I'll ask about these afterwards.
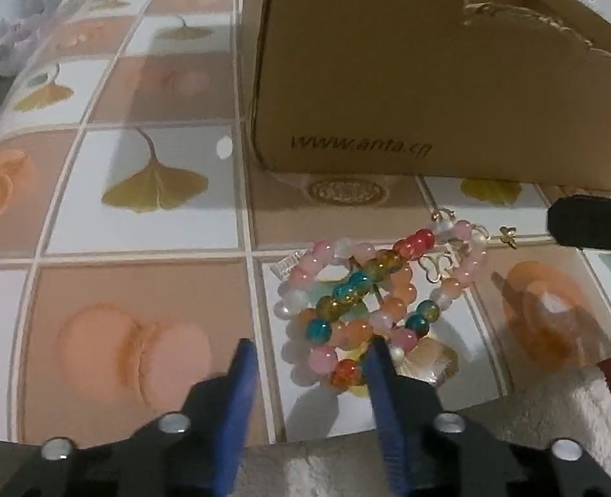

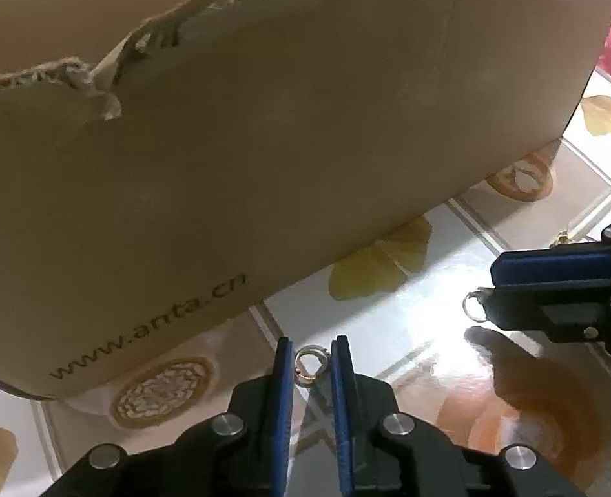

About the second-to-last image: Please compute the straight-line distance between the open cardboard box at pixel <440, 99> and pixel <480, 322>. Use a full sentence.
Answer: Measured point to point, the open cardboard box at pixel <440, 99> and pixel <480, 322> are 4.1 inches apart.
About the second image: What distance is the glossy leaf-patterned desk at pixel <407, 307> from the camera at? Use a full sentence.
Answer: The distance from the camera to the glossy leaf-patterned desk at pixel <407, 307> is 5.5 inches.
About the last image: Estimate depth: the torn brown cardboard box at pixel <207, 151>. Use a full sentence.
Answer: The torn brown cardboard box at pixel <207, 151> has a depth from the camera of 3.1 inches.
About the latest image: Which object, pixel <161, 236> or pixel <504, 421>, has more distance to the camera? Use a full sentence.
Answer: As for pixel <161, 236> and pixel <504, 421>, the farther away is pixel <504, 421>.
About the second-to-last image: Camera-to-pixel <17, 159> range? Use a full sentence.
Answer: Pixel <17, 159> has a depth from the camera of 7.1 inches.
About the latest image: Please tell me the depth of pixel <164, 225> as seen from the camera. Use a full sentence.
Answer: The depth of pixel <164, 225> is 3.5 inches.
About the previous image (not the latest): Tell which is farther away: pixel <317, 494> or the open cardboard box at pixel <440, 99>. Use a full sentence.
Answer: Between the open cardboard box at pixel <440, 99> and pixel <317, 494>, the one that lies farther from the camera is the open cardboard box at pixel <440, 99>.
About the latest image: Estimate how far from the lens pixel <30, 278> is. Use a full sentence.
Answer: From the look of it, pixel <30, 278> is 3.0 inches from the camera.
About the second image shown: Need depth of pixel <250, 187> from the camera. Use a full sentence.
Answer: Pixel <250, 187> appears at a camera distance of 3.7 inches.
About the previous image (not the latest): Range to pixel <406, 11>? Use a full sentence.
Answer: The camera sees pixel <406, 11> at a depth of 5.2 inches.
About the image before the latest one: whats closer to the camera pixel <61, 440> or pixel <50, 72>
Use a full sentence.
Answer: Of pixel <61, 440> and pixel <50, 72>, the camera is closer to pixel <61, 440>.
